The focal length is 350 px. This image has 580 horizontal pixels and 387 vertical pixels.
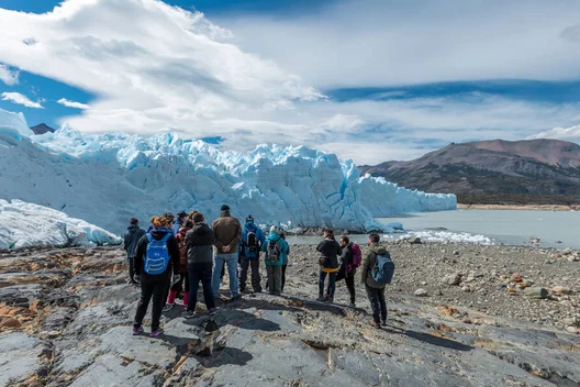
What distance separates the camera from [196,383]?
10.8 feet

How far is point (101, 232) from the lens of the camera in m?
20.9

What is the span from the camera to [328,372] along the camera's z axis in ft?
11.8

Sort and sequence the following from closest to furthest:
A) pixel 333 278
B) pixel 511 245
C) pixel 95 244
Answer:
pixel 333 278, pixel 95 244, pixel 511 245

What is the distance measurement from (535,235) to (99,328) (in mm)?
36342

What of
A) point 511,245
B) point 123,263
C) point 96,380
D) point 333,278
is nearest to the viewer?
point 96,380

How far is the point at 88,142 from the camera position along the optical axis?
116ft

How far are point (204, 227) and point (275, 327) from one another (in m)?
1.79

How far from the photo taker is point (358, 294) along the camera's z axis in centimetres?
962

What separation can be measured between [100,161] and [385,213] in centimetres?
4289

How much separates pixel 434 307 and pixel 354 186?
35.5 m

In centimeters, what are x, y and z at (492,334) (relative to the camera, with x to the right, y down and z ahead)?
(362, 252, 619)

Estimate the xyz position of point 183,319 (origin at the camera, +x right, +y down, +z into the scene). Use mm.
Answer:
(-1539, 1830, 5056)

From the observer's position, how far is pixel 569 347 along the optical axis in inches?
232

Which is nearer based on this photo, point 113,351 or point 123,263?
point 113,351

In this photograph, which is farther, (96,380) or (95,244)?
(95,244)

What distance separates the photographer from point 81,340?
4506 millimetres

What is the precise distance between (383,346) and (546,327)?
579cm

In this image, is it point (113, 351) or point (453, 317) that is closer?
point (113, 351)

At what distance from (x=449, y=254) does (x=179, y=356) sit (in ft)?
61.3

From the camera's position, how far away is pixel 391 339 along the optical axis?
4896 mm

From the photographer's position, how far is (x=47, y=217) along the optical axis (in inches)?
725

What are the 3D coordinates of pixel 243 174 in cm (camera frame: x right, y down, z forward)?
(-508, -209, 3775)
